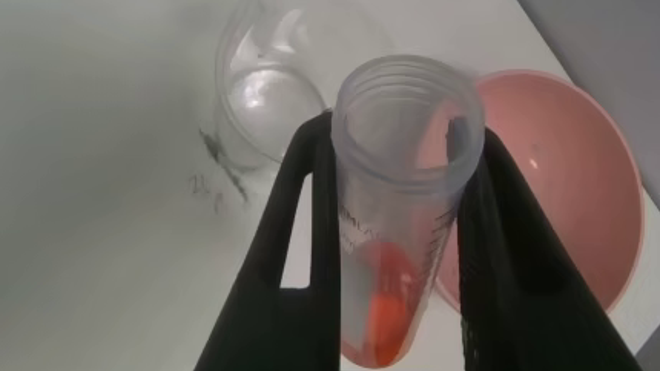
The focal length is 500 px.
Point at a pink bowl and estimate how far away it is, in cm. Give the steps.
Pixel: (559, 134)
Endpoints: (517, 70), (636, 260)
Size in the image = √((636 − 517)² + (260 − 70)²) = 224 px
Physical size ≈ 13.0 cm
Distance = focal length × physical size / size in the image = 500 × 13.0 / 224 = 29.0 cm
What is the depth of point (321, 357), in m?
0.070
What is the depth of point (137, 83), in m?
0.285
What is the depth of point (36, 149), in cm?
26.5
